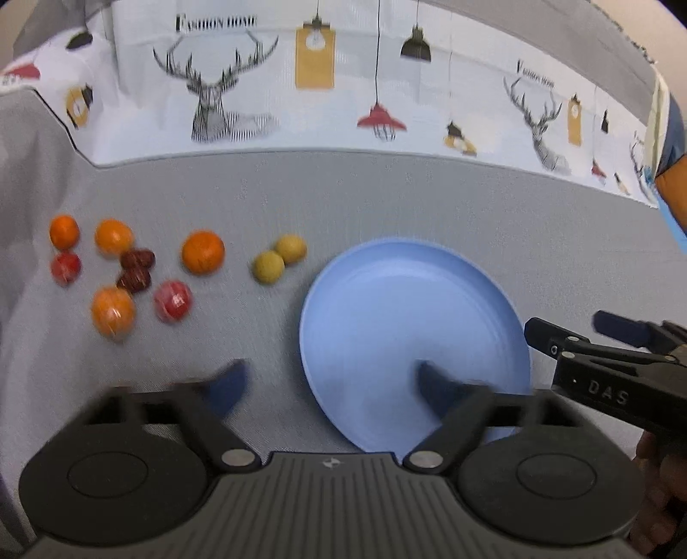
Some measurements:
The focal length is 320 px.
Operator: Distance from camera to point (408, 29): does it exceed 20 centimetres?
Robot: yes
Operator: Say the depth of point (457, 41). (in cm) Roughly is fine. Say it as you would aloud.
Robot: forty-one centimetres
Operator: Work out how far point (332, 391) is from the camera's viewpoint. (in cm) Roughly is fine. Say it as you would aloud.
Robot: twenty-two centimetres
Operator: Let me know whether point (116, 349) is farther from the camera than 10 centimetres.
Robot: yes
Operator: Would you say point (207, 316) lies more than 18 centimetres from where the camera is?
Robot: yes
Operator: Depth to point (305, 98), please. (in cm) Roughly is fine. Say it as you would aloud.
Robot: forty-two centimetres
